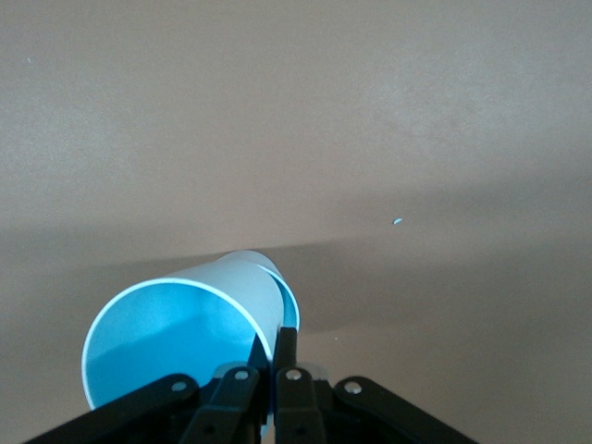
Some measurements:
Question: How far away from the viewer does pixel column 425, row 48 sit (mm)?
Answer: 277mm

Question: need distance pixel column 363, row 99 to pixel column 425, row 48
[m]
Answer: 0.062m

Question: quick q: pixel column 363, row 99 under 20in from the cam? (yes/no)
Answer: Yes

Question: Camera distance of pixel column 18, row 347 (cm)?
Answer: 29.0cm

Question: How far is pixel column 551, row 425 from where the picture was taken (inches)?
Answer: 13.5in

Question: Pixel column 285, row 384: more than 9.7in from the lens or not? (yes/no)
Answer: No

